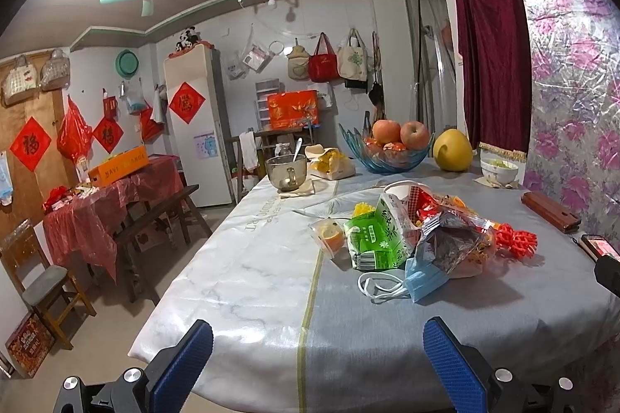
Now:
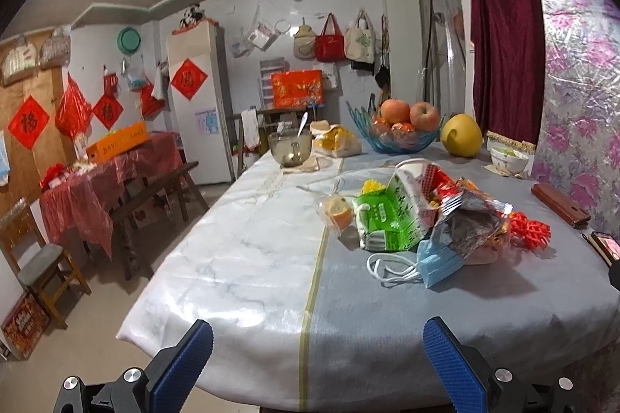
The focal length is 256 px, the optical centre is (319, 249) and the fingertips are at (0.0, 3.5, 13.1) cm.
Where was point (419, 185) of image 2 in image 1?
[405, 206]
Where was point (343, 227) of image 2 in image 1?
[335, 249]
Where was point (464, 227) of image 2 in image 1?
[447, 244]
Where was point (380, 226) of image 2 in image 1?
[370, 246]
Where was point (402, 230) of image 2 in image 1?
[391, 249]
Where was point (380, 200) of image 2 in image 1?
[369, 222]
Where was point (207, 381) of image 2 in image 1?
[213, 393]
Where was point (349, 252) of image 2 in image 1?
[342, 272]
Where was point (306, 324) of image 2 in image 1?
[302, 339]
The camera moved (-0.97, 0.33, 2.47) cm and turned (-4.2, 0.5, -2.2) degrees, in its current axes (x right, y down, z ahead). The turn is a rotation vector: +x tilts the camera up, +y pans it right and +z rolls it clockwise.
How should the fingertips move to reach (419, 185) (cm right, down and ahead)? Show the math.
Same point in image 1: (405, 206)
Lens distortion: too large to triangulate
Estimated depth ≈ 25.2 cm
Right of the camera ≈ 10.7 cm
Down from the camera ≈ -6.9 cm
Offset = (right, down, depth) - fingertips = (10.7, -6.9, 25.2) - (0.0, 3.5, 13.1) = (10.7, -10.4, 12.1) cm
Between the fingers? no
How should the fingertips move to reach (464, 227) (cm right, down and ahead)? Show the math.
Same point in image 1: (447, 244)
Lens distortion: too large to triangulate
Estimated depth ≈ 21.0 cm
Right of the camera ≈ 13.5 cm
Down from the camera ≈ -2.1 cm
Offset = (right, down, depth) - fingertips = (13.5, -2.1, 21.0) - (0.0, 3.5, 13.1) = (13.5, -5.6, 7.9) cm
Between the fingers? no
